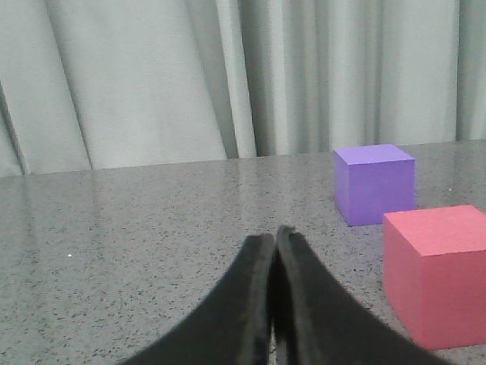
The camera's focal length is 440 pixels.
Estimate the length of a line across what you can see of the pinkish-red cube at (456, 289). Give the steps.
True span ≈ 8.3 cm
Opposite edges: (456, 206), (456, 346)
Span in pixels = 346 - 206 = 140 px
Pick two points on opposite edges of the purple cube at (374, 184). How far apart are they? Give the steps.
True span ≈ 7.8 cm
Opposite edges: (373, 145), (376, 223)
Span in pixels = sqrt((376 - 373)^2 + (223 - 145)^2) = 78 px
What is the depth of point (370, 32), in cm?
65.9
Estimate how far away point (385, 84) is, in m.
0.685
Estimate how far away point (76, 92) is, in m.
0.638
